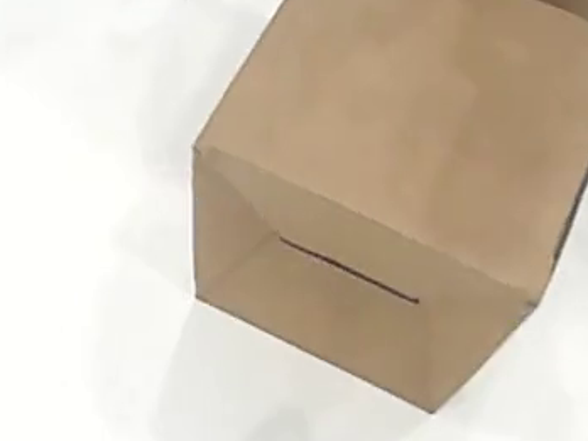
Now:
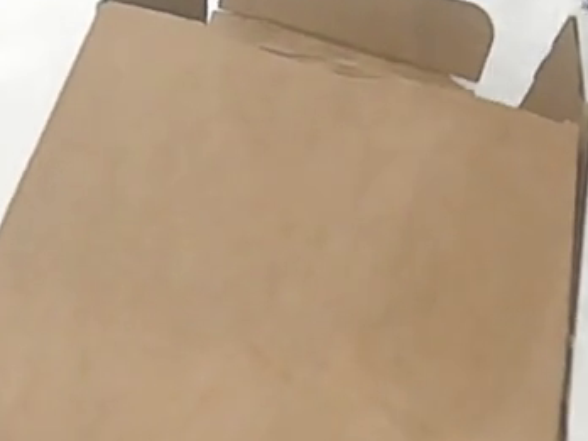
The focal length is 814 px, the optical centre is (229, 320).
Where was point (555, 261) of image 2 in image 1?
[586, 121]
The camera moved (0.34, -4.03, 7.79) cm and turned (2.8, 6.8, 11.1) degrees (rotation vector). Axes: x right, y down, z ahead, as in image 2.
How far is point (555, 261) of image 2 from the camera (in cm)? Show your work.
Same point in image 1: (586, 121)
Lens distortion: small
Without the rotation = (586, 121) rotated by (-2.8, -6.8, -11.1) degrees = (435, 117)
Parallax in y = 117 − 261 = -144 px
Pixels from centre = 117 − 320 = -203 px
Depth = (focal length × move down − pixels from centre × move ahead) / parallax = (814 × (-4.03) − (-203) × 7.79) / (-144) = (-3280.42 − (-1581.37)) / (-144) = -1699.05 / (-144) = 11.8 cm
